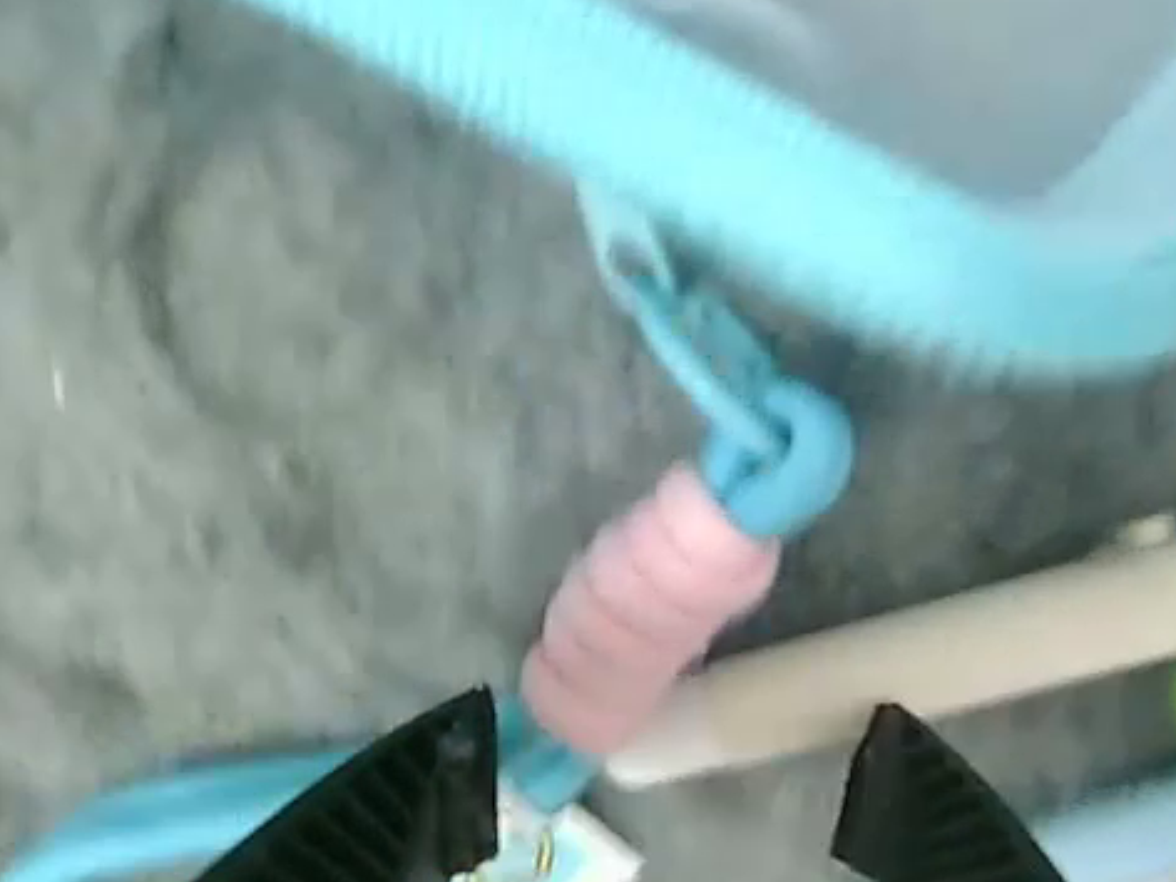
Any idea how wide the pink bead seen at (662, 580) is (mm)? About 16 millimeters
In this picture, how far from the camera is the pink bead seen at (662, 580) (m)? About 0.116 meters
